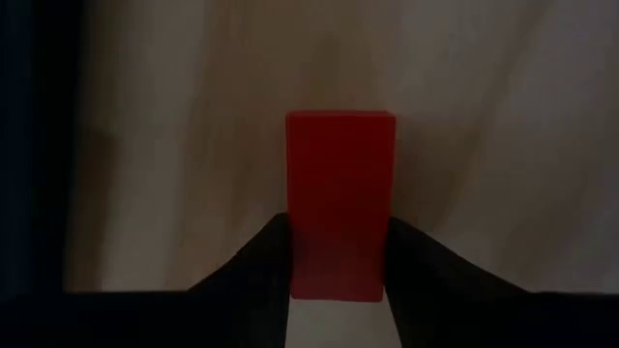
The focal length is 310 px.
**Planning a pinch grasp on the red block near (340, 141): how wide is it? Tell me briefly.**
The true width of the red block near (340, 141) is 2.8 centimetres.

